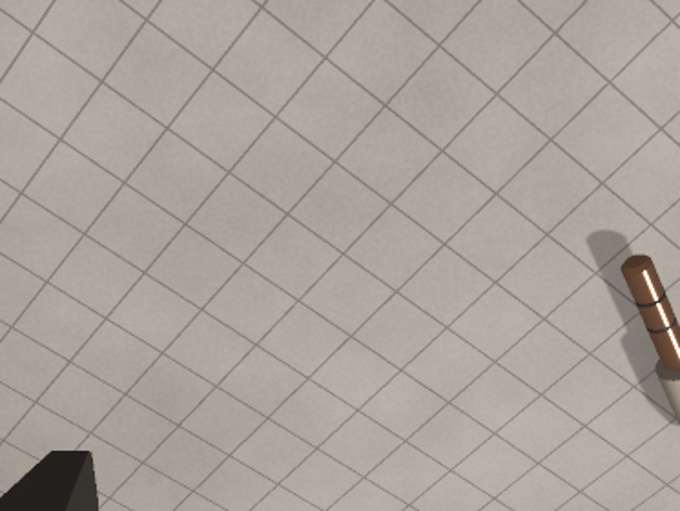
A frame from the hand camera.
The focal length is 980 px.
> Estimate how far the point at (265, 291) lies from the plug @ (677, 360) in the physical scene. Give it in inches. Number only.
4
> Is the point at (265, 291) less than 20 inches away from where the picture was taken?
Yes
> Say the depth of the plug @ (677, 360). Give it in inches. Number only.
8
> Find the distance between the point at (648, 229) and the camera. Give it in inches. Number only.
8
